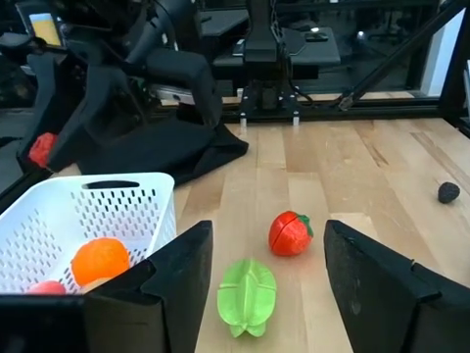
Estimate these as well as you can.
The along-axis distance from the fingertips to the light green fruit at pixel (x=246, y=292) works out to 0.111 m.
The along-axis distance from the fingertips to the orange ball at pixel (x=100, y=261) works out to 0.153 m.
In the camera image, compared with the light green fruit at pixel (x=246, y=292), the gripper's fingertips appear higher.
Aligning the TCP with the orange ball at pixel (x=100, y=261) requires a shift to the left.
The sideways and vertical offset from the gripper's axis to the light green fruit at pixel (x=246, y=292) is 0.007 m to the left and 0.116 m down.
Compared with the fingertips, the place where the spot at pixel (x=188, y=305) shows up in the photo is lower.
